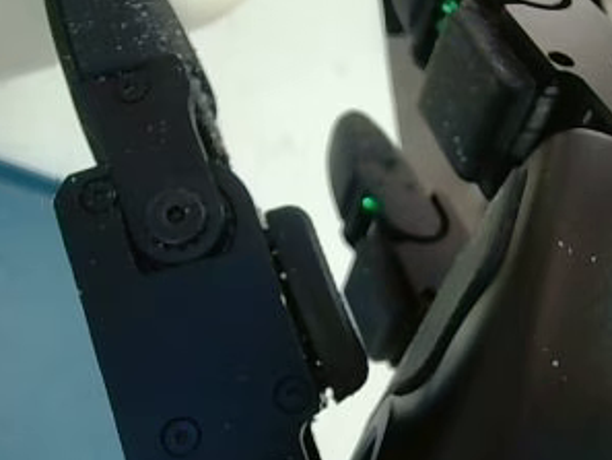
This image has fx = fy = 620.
sensor-to-spot at [499, 434] distance: 5.6 centimeters
camera range to the spot at [285, 364]: 7.3 centimeters
camera depth of the spot at [244, 411]: 7.2 centimeters
the spot at [596, 335] distance from viewpoint: 6.0 centimeters
nearer of the spot at [365, 5] and the spot at [132, 254]: the spot at [132, 254]
the spot at [128, 133] distance from lens: 7.8 centimeters
